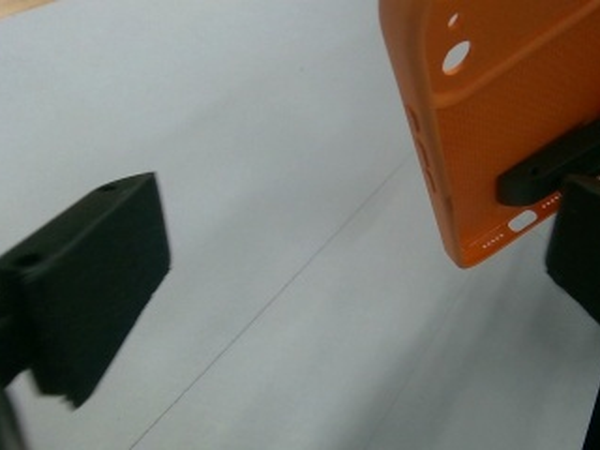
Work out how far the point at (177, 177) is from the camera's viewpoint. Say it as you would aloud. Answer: Twenty-eight centimetres.
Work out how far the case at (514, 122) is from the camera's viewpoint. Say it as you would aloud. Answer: Twelve centimetres.
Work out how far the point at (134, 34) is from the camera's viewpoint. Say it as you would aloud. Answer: Thirty-four centimetres.
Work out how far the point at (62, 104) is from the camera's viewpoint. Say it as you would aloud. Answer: Thirty centimetres.
